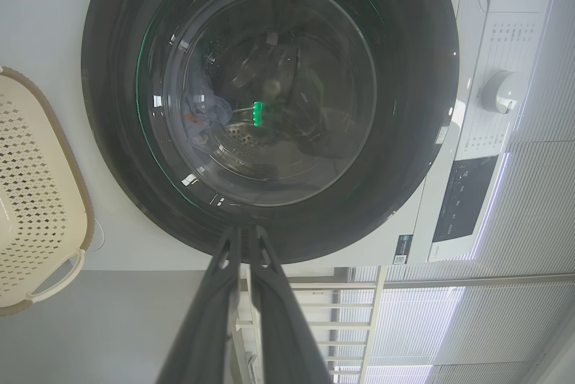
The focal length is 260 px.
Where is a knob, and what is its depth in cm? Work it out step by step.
Position in the image: (503, 91)
Opposite edges: (499, 113), (507, 71)
Size in pixels = √((507 − 499)² + (113 − 71)²) = 43 px
Real size ≈ 5.9 cm
Distance = focal length × real size / size in pixels = 260 × 5.9 / 43 = 35.7 cm
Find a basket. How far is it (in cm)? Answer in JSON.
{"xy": [2, 214], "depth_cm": 44.3}
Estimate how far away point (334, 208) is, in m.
0.410
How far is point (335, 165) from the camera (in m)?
0.410
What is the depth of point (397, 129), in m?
0.356
